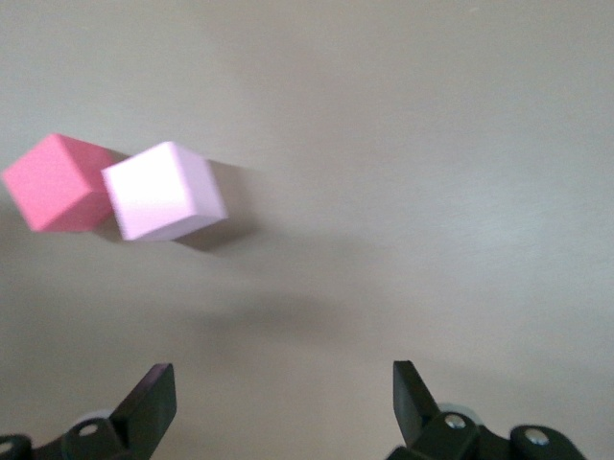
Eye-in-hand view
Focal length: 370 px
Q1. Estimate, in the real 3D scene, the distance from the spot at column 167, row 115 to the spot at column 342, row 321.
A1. They're about 24.7 centimetres apart.

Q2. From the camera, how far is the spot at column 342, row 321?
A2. About 31.6 centimetres from the camera.

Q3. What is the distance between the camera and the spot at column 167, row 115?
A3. Estimated at 34.5 centimetres.

